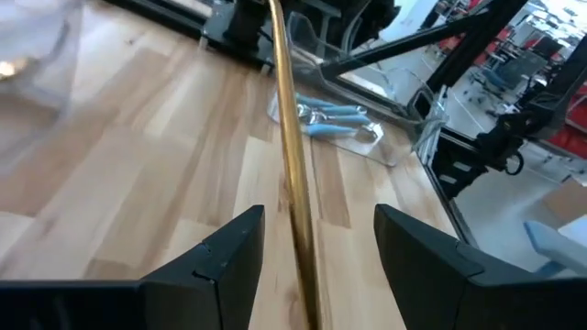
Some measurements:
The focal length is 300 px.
From fingertips to the light-blue handle seen at 316,129, what's the distance?
=> Approximately 33.3 centimeters.
